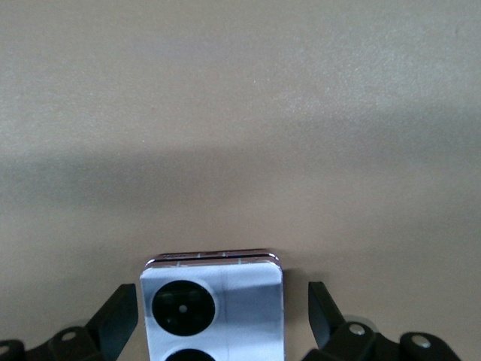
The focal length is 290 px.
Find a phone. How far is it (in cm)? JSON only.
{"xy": [214, 304], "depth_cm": 14.5}
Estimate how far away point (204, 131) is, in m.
0.147
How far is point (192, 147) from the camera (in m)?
0.148
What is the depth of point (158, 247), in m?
0.158
